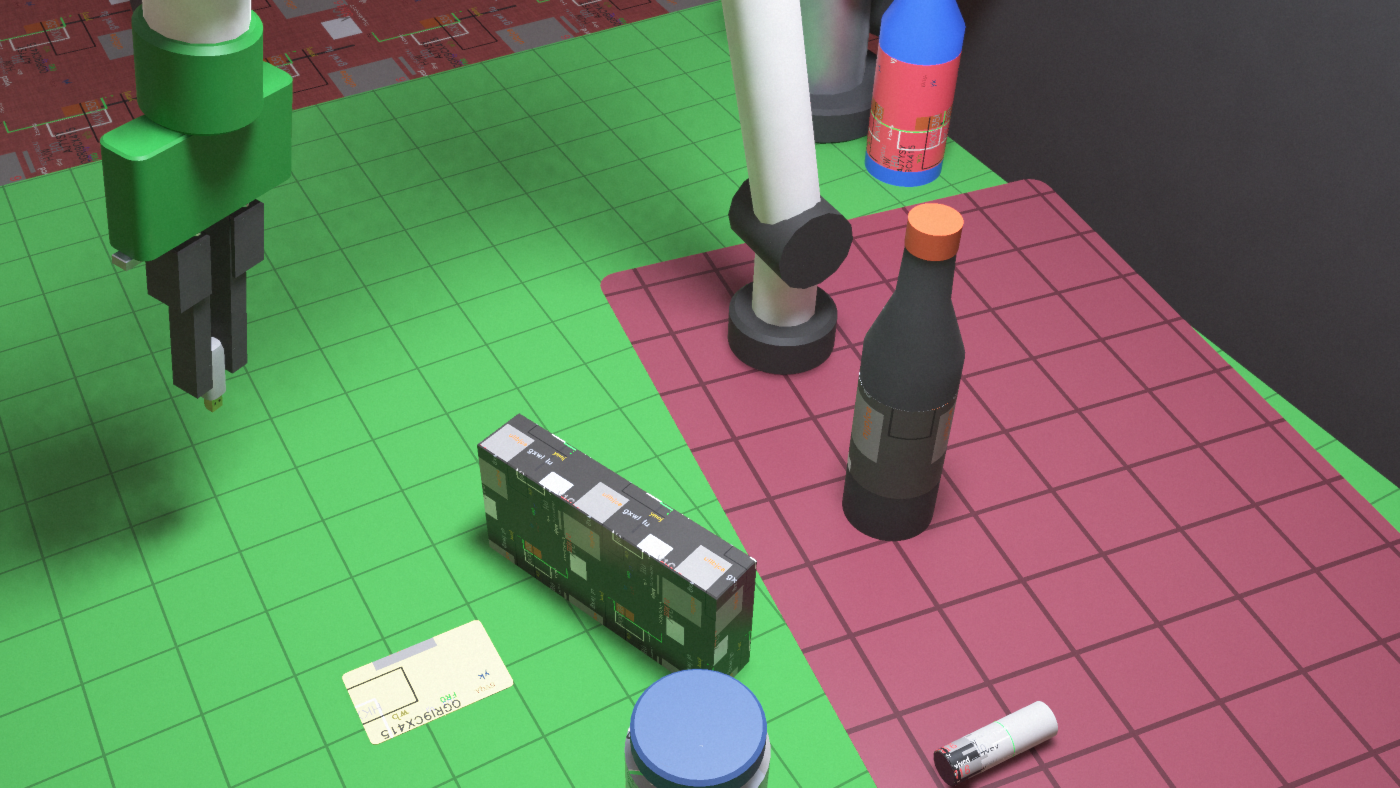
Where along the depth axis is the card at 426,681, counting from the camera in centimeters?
80.2
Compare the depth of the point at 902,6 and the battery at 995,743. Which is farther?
point at 902,6
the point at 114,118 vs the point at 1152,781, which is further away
point at 114,118
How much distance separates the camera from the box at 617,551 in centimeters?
77.6
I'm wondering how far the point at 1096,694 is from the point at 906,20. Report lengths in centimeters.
55.3
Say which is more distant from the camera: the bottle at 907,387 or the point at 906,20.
point at 906,20
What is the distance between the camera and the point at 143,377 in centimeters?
98.8
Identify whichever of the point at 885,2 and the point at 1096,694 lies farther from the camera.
point at 885,2
